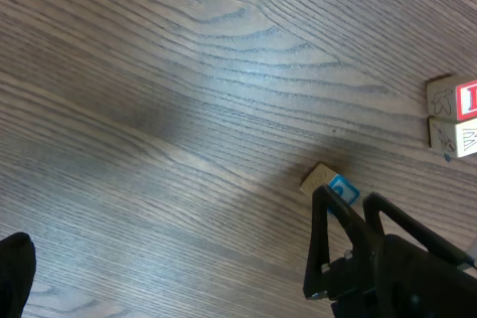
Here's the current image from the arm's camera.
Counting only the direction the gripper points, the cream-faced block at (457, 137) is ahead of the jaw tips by 176 millimeters.
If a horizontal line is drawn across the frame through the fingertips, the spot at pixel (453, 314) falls below it.
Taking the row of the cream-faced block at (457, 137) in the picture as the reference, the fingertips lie below it.
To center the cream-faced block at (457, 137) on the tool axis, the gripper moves 217 millimeters to the right and 48 millimeters down.
